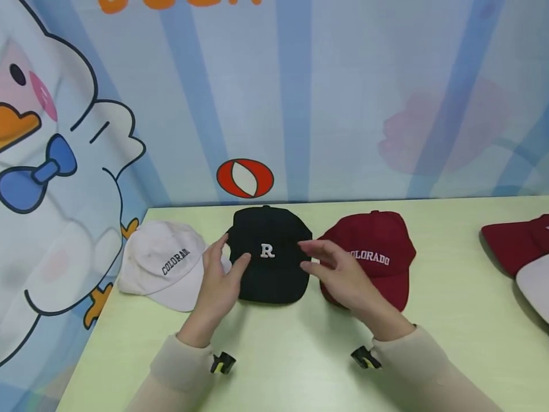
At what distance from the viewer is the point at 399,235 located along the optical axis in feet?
1.931

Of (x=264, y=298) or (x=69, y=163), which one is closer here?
(x=69, y=163)

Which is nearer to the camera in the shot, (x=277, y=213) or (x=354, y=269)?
(x=354, y=269)

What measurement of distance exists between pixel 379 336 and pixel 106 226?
53.6 cm

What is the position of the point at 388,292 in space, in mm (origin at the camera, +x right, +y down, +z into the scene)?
(206, 174, 557)

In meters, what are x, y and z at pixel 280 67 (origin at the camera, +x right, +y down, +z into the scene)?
(0.010, -0.265, 0.516)

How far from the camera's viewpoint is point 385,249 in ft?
1.870

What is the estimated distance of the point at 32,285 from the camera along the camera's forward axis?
0.407 m

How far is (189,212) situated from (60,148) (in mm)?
372

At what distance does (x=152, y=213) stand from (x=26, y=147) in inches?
16.09

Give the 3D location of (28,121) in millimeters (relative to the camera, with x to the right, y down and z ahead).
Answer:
(-338, -128, 379)

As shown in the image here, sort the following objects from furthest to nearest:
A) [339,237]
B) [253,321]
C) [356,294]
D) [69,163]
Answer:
[339,237], [253,321], [69,163], [356,294]

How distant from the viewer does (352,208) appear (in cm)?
79.2

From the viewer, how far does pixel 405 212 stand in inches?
28.02

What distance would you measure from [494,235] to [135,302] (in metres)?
0.746

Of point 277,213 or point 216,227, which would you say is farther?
point 216,227

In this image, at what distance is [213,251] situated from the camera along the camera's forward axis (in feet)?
1.617

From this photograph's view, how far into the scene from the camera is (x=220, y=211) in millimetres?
784

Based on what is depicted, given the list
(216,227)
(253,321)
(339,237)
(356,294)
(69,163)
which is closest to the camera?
(356,294)

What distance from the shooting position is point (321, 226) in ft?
2.602

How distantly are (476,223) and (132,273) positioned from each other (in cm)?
74.3

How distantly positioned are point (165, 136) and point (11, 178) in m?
0.313

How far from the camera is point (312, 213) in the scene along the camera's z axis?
0.848 m
